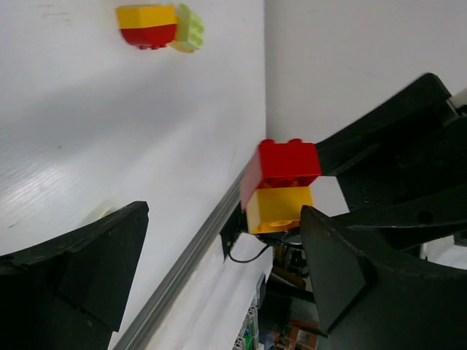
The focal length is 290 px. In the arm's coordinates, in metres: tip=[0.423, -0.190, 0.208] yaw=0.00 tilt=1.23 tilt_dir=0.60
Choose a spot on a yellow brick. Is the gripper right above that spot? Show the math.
Yellow brick: at (273, 208)
Where the gripper would land: (0, 166)
Gap right in the picture ~ 0.017 m
Gap up in the picture ~ -0.002 m
Picture right, in the arm's axes = (cos(yaw), sin(yaw)) = (cos(0.00), sin(0.00)) = (1.000, 0.000)
Picture up, in the arm's axes = (-sin(yaw), cos(yaw)) = (0.000, 1.000)
Move = gap right * picture right + gap up * picture up = 0.017 * (1.000, 0.000) + (-0.002) * (0.000, 1.000) = (0.017, -0.002) m
New position = tip + move = (0.423, -0.190) + (0.017, -0.002) = (0.440, -0.192) m
Distance to move = sqrt(0.017**2 + (-0.002)**2) = 0.017 m
Lined up (within 0.02 m)? 0.017 < 0.02, so yes
